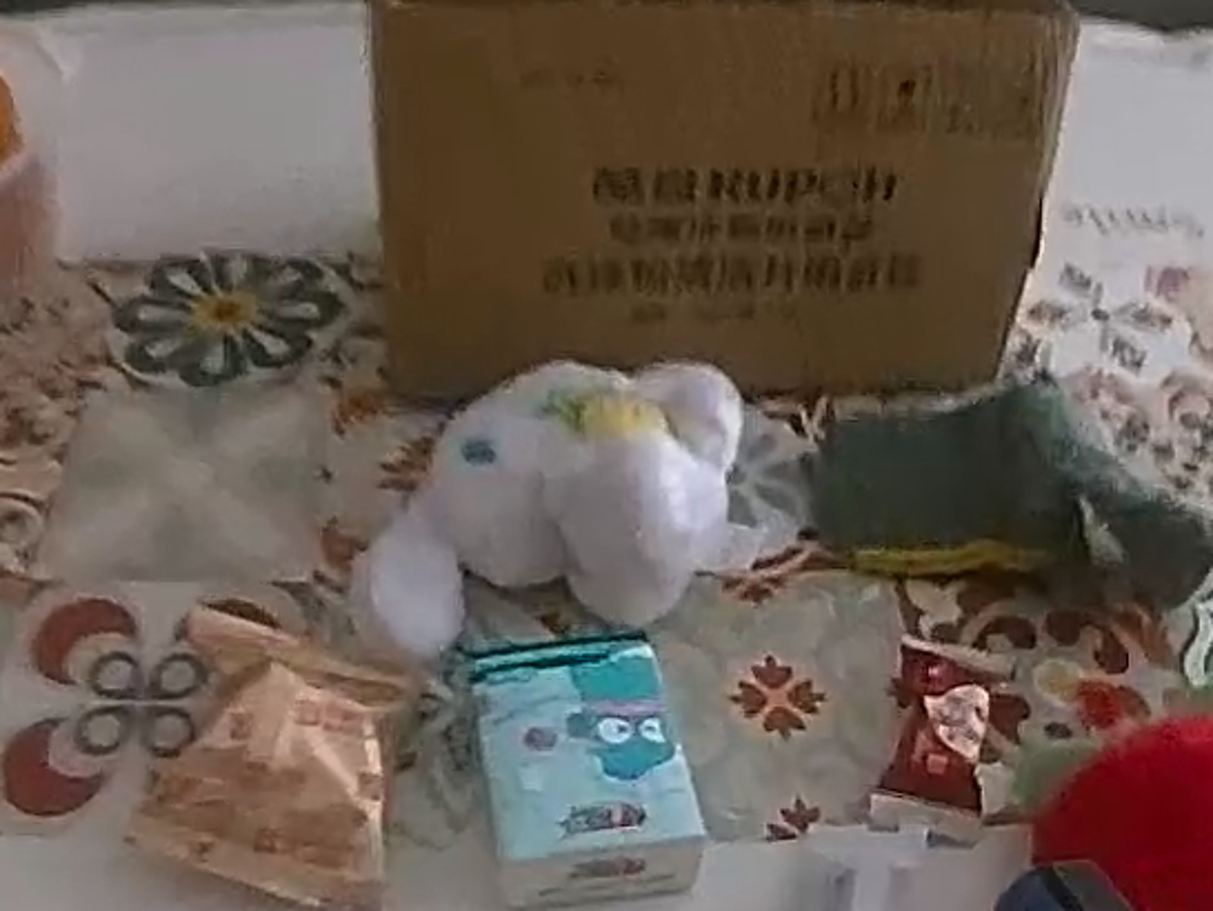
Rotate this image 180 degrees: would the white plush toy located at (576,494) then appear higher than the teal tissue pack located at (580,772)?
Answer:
no
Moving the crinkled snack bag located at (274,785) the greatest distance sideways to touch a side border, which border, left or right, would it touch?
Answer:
right
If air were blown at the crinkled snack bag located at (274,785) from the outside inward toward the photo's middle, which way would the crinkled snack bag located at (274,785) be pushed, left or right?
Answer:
right
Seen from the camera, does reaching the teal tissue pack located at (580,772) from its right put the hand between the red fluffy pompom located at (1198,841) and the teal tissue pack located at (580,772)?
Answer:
yes
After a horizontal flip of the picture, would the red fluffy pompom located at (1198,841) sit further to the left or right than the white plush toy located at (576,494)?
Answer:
left
